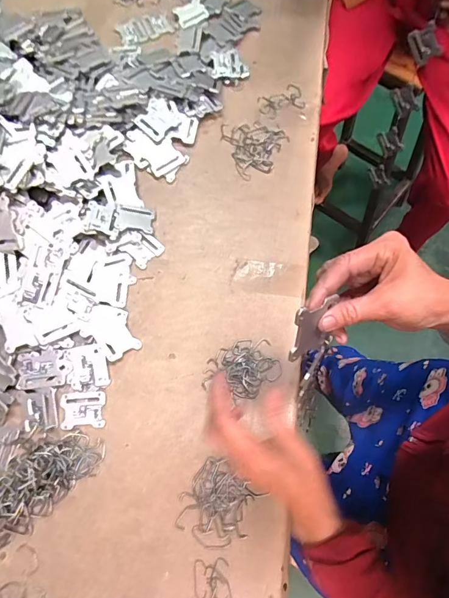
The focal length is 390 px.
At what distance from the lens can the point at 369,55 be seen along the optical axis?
2.900ft

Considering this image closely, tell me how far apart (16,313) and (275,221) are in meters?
0.346

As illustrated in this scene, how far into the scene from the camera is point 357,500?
0.456 meters

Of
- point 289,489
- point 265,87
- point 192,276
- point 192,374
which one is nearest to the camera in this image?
point 289,489

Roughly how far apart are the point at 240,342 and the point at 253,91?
40.4cm

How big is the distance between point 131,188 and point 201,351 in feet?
0.832

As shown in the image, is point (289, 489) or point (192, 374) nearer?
point (289, 489)

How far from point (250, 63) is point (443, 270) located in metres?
1.066

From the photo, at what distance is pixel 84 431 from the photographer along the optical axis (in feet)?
1.528

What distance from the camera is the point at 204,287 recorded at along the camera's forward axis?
0.535m

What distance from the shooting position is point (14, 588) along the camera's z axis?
39.9 centimetres

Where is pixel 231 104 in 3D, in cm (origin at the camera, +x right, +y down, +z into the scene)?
(2.1, -27.6, 65.9)

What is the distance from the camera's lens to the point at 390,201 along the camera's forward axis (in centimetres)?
130.9

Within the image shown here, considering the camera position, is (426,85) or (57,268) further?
(426,85)

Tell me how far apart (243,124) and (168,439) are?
0.469 metres

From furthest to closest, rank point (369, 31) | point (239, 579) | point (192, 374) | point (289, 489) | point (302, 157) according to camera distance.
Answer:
point (369, 31) → point (302, 157) → point (192, 374) → point (239, 579) → point (289, 489)

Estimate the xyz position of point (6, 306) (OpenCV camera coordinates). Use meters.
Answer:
(-0.256, 0.019, 0.521)

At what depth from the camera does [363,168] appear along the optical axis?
1.468m

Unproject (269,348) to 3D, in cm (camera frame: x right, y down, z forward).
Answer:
(5.9, 6.7, 48.1)

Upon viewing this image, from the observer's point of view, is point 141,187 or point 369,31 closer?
point 141,187

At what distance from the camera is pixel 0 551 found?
42.0 centimetres

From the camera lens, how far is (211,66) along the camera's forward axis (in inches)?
26.98

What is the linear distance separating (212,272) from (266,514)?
0.317m
